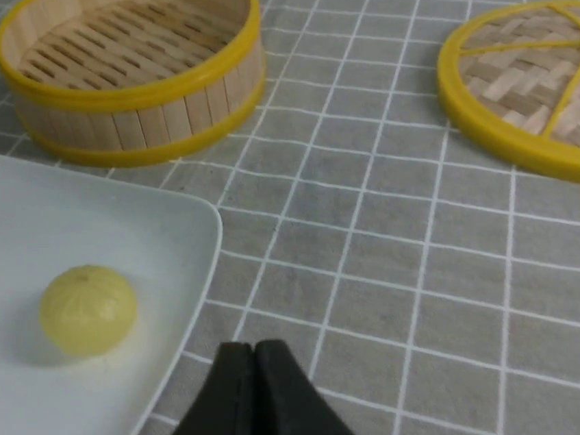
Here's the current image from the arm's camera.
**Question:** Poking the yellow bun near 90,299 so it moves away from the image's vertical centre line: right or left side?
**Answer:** Right.

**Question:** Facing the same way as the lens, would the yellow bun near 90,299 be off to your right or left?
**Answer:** Left.

